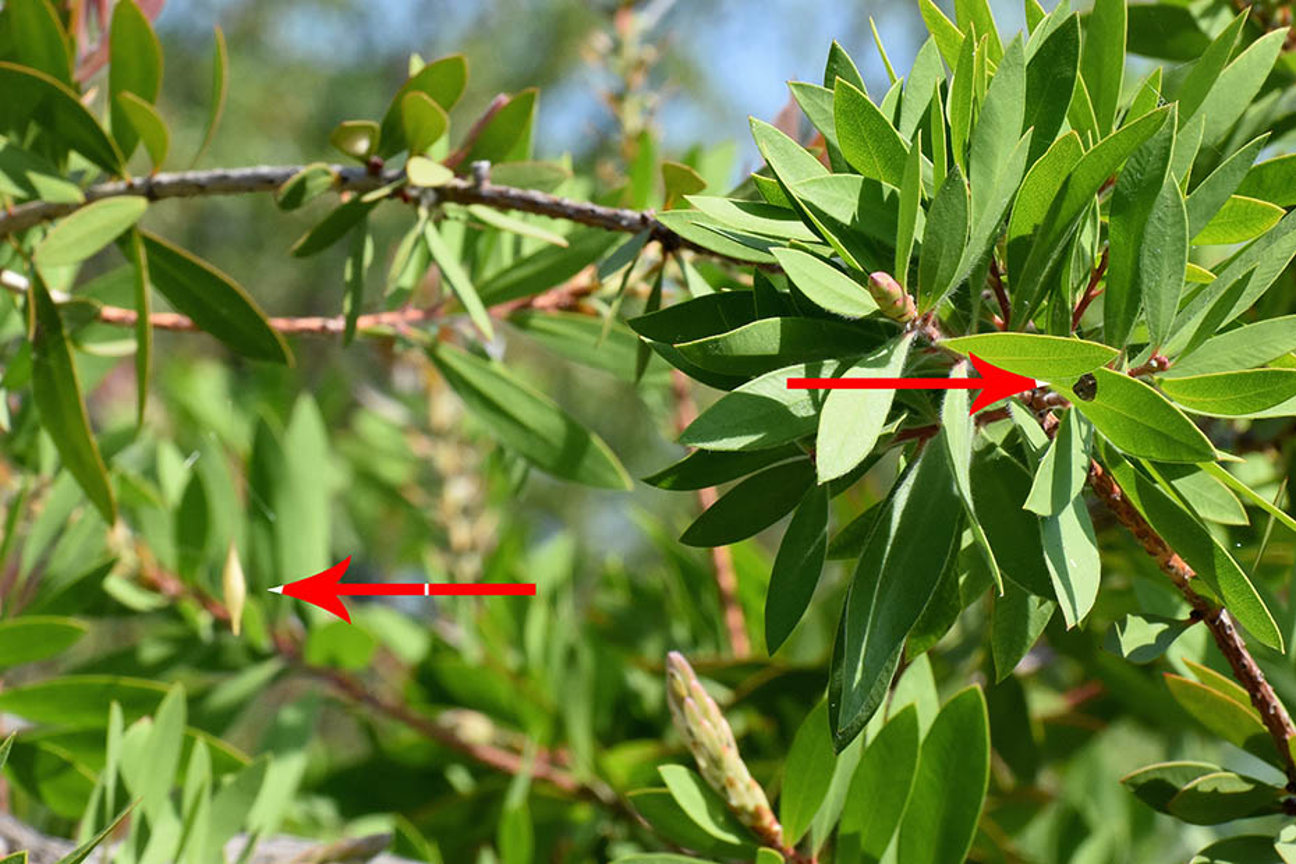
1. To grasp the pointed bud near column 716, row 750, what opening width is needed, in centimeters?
0.9 centimeters
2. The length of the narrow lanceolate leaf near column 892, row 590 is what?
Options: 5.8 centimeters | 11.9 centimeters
5.8 centimeters
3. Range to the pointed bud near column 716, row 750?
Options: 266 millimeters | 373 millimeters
373 millimeters
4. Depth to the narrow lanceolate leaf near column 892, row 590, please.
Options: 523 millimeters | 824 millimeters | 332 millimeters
332 millimeters
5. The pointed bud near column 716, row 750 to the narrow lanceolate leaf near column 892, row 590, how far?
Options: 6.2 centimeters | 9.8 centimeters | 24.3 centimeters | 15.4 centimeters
6.2 centimeters
